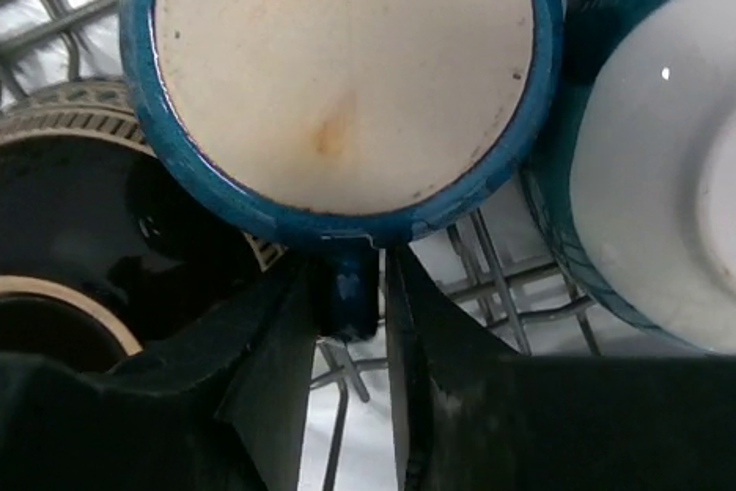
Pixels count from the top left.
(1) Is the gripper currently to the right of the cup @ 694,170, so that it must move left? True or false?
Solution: False
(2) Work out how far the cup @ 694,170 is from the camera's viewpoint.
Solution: Roughly 11.5 cm
